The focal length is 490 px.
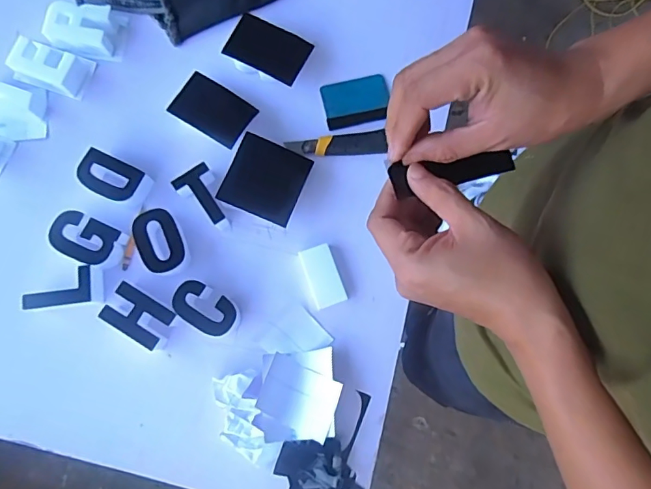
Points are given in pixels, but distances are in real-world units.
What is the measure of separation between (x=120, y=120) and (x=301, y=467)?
1.767 feet

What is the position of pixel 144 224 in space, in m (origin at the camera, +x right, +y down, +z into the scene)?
(-0.237, -0.026, 0.637)

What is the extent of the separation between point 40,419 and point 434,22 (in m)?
0.782

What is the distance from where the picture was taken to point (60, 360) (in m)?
0.631

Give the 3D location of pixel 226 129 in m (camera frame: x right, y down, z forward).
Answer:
(-0.136, -0.157, 0.663)

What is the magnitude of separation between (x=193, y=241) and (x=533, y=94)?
0.487m

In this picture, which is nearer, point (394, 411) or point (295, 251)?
point (295, 251)

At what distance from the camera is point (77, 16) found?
67.7 cm

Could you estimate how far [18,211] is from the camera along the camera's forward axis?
67.0cm

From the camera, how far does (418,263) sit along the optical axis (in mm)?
316

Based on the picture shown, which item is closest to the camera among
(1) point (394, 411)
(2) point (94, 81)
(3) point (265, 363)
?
(3) point (265, 363)

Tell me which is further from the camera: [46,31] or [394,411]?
[394,411]

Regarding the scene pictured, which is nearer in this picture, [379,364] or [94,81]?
[379,364]

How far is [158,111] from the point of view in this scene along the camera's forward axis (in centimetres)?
71.2

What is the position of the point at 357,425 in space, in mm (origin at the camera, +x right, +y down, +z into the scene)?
(40, 227, 613)

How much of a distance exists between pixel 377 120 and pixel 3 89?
51.5cm

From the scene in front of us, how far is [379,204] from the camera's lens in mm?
341

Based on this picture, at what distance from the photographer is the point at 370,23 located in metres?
0.742

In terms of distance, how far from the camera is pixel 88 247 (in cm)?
62.8

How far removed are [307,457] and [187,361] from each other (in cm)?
19.7

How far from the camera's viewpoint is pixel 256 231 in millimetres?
679

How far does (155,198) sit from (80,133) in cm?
14.9

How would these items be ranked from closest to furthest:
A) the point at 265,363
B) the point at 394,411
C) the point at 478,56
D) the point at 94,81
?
1. the point at 478,56
2. the point at 265,363
3. the point at 94,81
4. the point at 394,411
